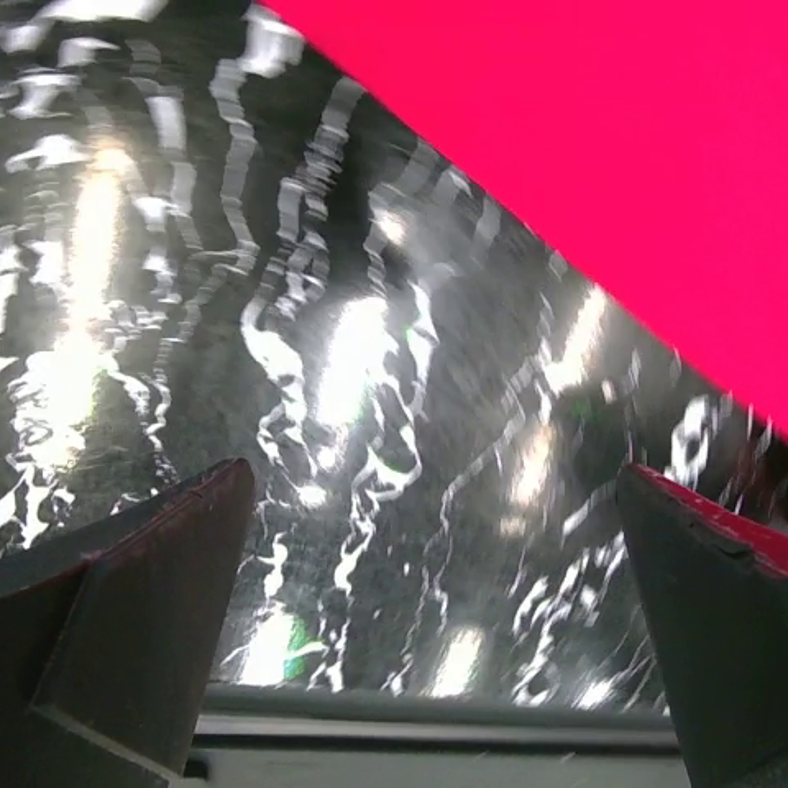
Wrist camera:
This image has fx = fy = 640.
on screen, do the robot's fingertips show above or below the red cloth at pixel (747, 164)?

Below

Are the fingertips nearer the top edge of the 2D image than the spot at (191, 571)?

Yes

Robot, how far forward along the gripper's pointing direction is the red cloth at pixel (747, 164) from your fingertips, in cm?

Approx. 18.1 cm

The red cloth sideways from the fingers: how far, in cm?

13.6 cm to the right

